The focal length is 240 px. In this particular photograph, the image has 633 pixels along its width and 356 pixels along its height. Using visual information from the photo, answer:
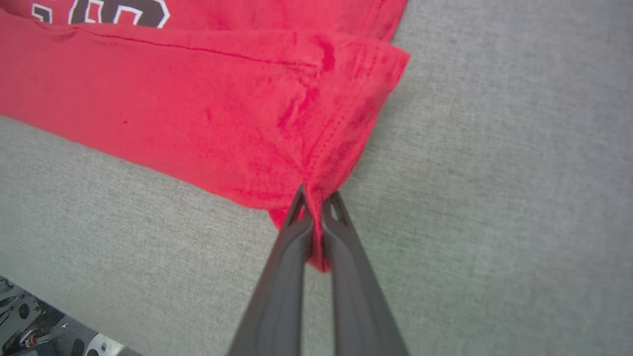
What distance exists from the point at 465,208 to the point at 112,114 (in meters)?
0.21

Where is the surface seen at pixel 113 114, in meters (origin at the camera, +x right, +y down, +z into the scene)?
(-0.123, -0.036, 0.144)

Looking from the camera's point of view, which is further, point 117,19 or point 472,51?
point 117,19

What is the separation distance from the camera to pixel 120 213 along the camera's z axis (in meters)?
0.14

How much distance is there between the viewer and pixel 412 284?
119 mm

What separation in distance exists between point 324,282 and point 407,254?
4.5 cm

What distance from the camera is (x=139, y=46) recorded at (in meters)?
0.14

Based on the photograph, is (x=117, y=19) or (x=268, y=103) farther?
(x=117, y=19)

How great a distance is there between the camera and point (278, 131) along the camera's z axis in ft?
0.39

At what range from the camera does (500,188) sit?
0.12 m

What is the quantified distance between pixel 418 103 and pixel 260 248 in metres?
0.11

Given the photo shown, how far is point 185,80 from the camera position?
0.14 meters

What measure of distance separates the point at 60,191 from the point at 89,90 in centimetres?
6.9

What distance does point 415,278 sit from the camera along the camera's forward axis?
11.9 cm

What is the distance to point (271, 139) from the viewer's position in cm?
12.2

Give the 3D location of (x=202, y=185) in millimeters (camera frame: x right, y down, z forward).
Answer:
(-63, 6, 134)
